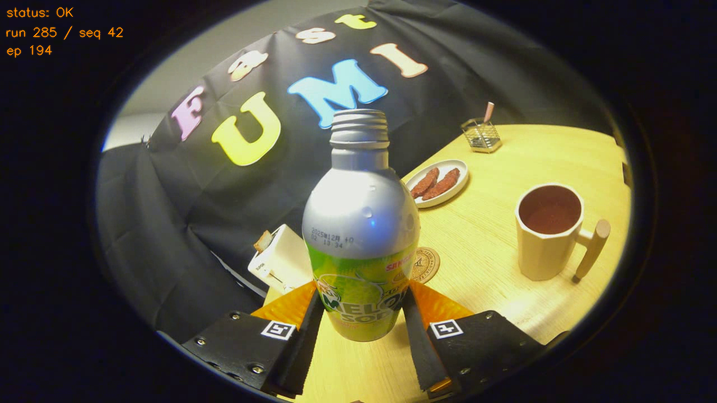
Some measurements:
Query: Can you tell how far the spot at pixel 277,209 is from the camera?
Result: 66.8 centimetres
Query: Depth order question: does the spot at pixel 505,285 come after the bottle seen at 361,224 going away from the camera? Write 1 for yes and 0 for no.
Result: 1
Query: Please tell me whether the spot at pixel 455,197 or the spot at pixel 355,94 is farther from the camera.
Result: the spot at pixel 355,94
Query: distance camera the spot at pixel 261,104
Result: 53.3 centimetres
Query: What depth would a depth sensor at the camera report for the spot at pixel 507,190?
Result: 28.5 centimetres
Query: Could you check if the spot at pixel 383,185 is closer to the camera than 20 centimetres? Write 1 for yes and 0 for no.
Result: 1
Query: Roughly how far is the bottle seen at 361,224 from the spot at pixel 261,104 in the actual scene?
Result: 78.3 centimetres
